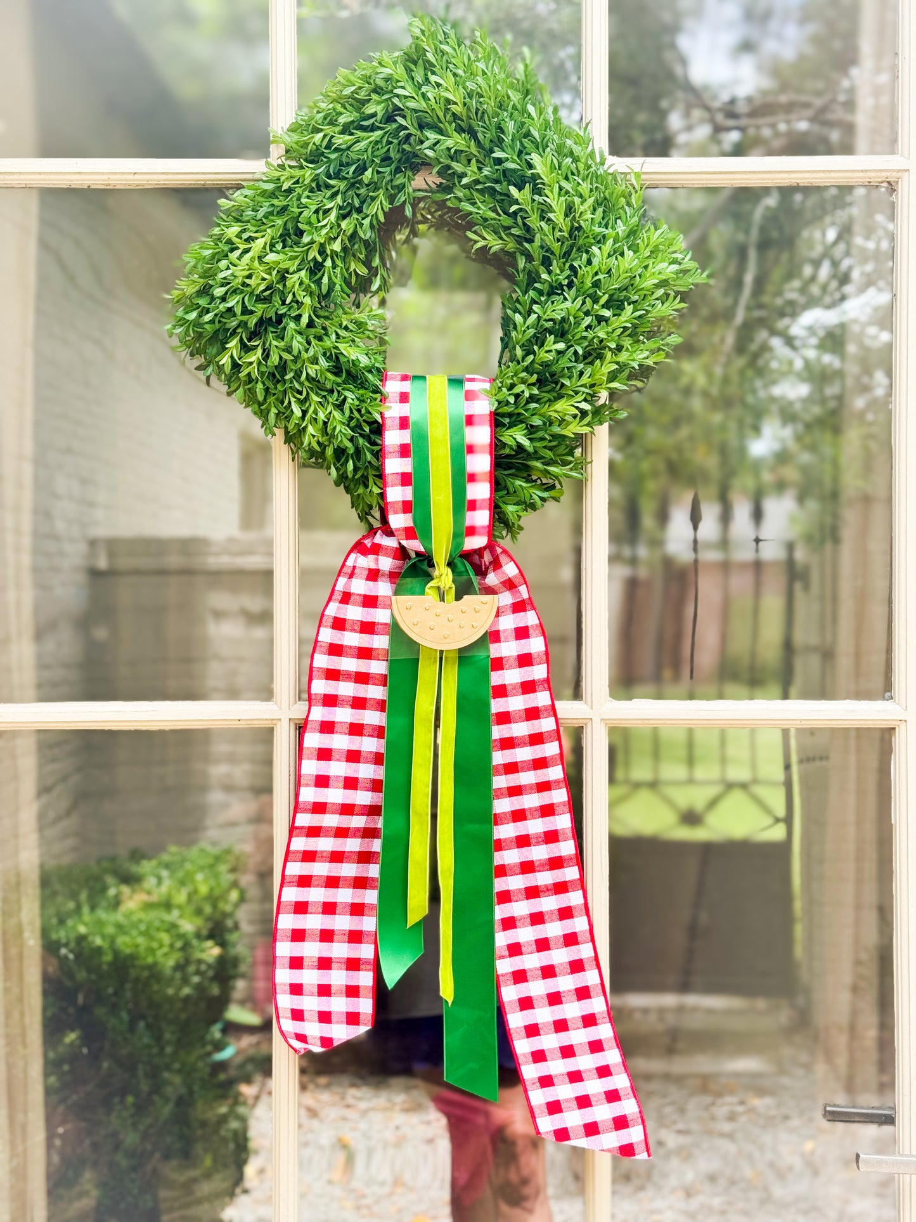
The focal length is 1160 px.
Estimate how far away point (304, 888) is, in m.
1.06
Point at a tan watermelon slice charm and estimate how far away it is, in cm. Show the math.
Pixel: (445, 619)
Edge pixels: (395, 619), (492, 619)
Size in pixels = 492 - 395 = 97 px
True size ≈ 8.6 cm
Distance from the camera = focal length × true size / size in pixels = 1160 × 8.6 / 97 = 102.8 cm
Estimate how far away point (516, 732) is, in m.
1.05
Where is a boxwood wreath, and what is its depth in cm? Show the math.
Pixel: (474, 189)
Edge pixels: (184, 274), (694, 263)
Size in pixels = √((694 - 184)² + (274 - 263)²) = 510 px
True size ≈ 46.3 cm
Distance from the camera = focal length × true size / size in pixels = 1160 × 46.3 / 510 = 105.3 cm
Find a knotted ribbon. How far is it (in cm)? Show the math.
Pixel: (518, 820)
Edge pixels: (390, 374), (542, 1132)
Size in pixels = √((542 - 390)² + (1132 - 374)²) = 773 px
True size ≈ 70.7 cm
Distance from the camera = focal length × true size / size in pixels = 1160 × 70.7 / 773 = 106.1 cm
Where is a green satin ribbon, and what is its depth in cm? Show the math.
Pixel: (452, 759)
Edge pixels: (433, 378), (452, 1082)
Size in pixels = √((452 - 433)² + (1082 - 378)²) = 704 px
True size ≈ 63.5 cm
Distance from the camera = focal length × true size / size in pixels = 1160 × 63.5 / 704 = 104.6 cm
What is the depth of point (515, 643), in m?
1.05
